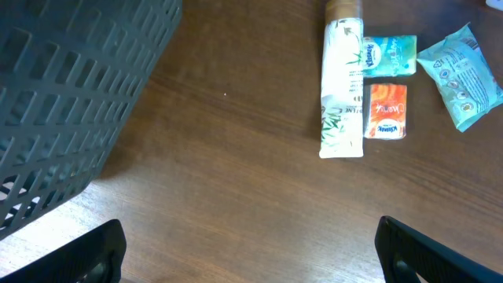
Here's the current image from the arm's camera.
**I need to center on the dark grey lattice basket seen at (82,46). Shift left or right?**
left

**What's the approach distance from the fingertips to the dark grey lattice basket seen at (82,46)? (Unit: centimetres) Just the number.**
14.1

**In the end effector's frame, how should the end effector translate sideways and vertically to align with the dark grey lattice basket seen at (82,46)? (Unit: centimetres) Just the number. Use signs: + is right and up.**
[-13.3, 5.2]

